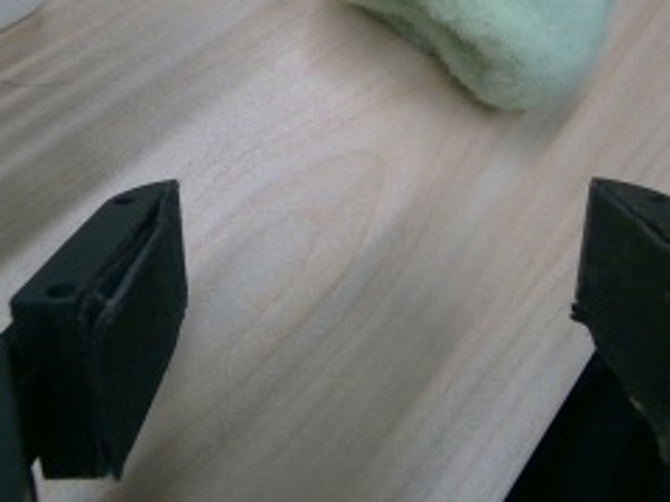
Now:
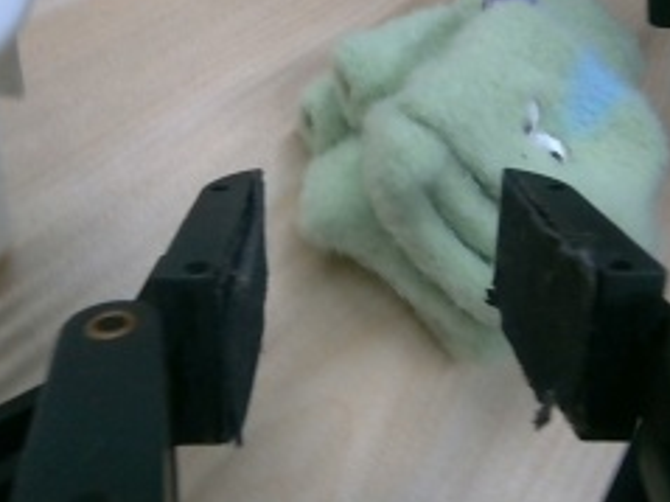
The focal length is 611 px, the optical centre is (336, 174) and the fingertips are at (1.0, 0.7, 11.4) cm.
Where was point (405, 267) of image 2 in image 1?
[427, 26]
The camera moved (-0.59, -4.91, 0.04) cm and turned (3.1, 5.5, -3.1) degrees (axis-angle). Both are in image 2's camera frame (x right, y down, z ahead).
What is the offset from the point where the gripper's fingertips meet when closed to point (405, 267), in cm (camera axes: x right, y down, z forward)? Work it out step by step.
Match in image 1: (427, 26)
Lens distortion: small
With the camera's turn undone = (427, 26) rotated by (-3.1, -5.5, 3.1) degrees = (374, 65)
Shift in y = 65 - 267 = -202 px
Pixels from centre = 65 - 174 = -109 px
Depth = (focal length * move down - pixels from centre * move ahead) / shift = (611 * (-4.91) - (-109) * 0.04) / (-202) = (-3000.01 - (-4.36)) / (-202) = -2995.65 / (-202) = 14.8 cm
Right of the camera = (x - centre x) * depth / focal length = (405 - 336) * 14.8 / 611 = 1.7 cm
Down from the camera = (y - centre y) * depth / focal length = (267 - 174) * 14.8 / 611 = 2.3 cm
From the fingertips = (right, down, depth) - fingertips = (1.7, 2.3, 14.8) - (1.0, 0.7, 11.4) = (0.7, 1.6, 3.4) cm
Between the fingers? no
